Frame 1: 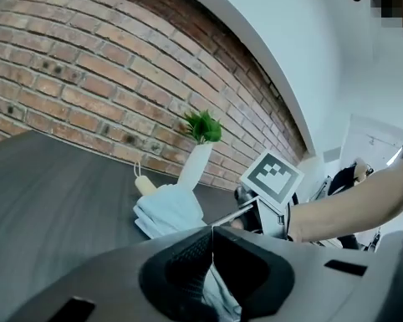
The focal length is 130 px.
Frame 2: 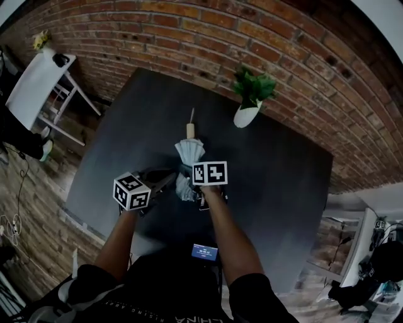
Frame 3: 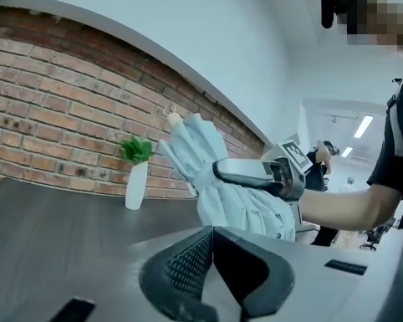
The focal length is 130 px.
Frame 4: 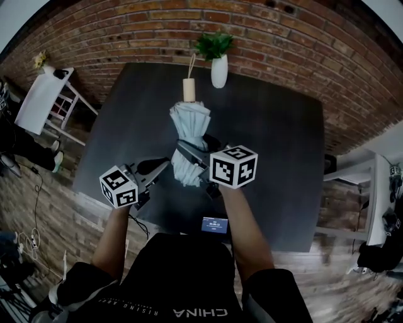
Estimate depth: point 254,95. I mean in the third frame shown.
904 millimetres
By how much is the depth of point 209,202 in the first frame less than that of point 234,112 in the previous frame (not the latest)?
383 millimetres
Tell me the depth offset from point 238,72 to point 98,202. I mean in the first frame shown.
-303 millimetres
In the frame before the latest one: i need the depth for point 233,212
116 millimetres
